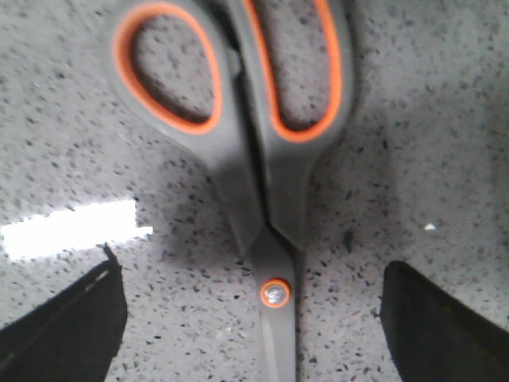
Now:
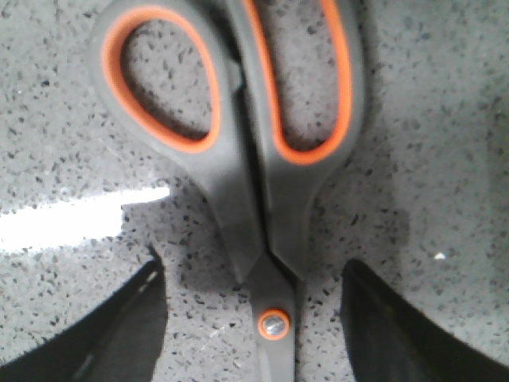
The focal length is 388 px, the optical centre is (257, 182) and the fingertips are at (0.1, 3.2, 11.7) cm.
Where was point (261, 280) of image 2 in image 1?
[262, 252]
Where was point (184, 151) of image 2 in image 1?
[189, 133]
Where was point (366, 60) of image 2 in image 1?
[354, 46]
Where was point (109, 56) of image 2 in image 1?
[119, 49]
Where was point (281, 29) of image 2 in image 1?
[275, 20]
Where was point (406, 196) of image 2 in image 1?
[396, 171]
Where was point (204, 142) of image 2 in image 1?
[207, 124]
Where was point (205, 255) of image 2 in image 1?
[210, 231]
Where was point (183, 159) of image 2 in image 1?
[188, 140]
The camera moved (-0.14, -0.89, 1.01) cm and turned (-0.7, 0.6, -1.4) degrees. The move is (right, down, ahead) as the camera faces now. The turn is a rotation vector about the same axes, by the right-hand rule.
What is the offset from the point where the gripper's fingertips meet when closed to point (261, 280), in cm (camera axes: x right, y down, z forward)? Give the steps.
Match in image 1: (262, 252)
Lens distortion: small
Without the rotation = (262, 252) rotated by (0.7, -0.6, 1.4) degrees = (256, 247)
Disparity in y = 247 - 280 = -33 px
Pixels from centre = 247 - 182 = 65 px
Depth = (focal length × move down - pixels from centre × move ahead) / disparity = (388 × (-0.89) - 65 × 1.01) / (-33) = (-345.32 - 65.65) / (-33) = -410.97 / (-33) = 12.5 cm
Right of the camera = (x - centre x) × depth / focal length = (261 - 257) × 12.5 / 388 = 0.1 cm
Down from the camera = (y - centre y) × depth / focal length = (280 - 182) × 12.5 / 388 = 3.2 cm
Offset = (right, down, depth) - fingertips = (0.1, 3.2, 12.5) - (0.1, 3.2, 11.7) = (0.0, 0.0, 0.8) cm
Between the fingers? maybe
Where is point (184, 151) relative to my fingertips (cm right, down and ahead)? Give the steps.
Match in image 1: (189, 133)
Lens distortion: small
Without the rotation = (189, 133) rotated by (0.7, -0.6, 1.4) degrees = (186, 126)
Disparity in y = 126 - 151 = -25 px
Pixels from centre = 126 - 182 = -56 px
Depth = (focal length × move down - pixels from centre × move ahead) / disparity = (388 × (-0.89) - (-56) × 1.01) / (-25) = (-345.32 - (-56.56)) / (-25) = -288.76 / (-25) = 11.6 cm
Right of the camera = (x - centre x) × depth / focal length = (184 - 257) × 11.6 / 388 = -2.2 cm
Down from the camera = (y - centre y) × depth / focal length = (151 - 182) × 11.6 / 388 = -0.9 cm
Offset = (right, down, depth) - fingertips = (-2.2, -0.9, 11.6) - (0.1, 3.2, 11.7) = (-2.3, -4.1, -0.1) cm
Between the fingers? no
